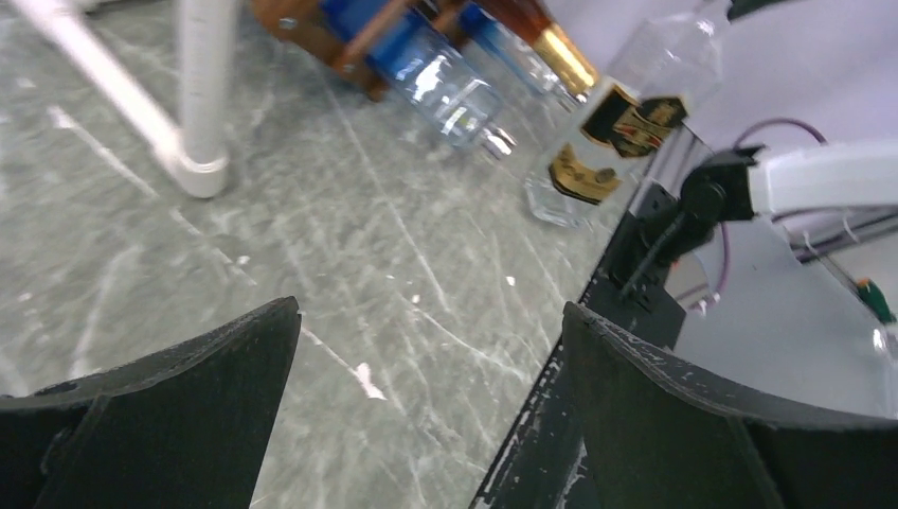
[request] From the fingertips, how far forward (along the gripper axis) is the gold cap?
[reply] About 12.6 in
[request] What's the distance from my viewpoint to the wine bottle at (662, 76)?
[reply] About 14.0 in
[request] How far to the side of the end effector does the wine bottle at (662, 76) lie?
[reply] Right: 6.8 in
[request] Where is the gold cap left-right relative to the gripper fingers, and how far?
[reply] Right: 3.9 in
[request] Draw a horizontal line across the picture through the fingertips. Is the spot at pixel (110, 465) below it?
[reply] Yes
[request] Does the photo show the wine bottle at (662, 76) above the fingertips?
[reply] Yes
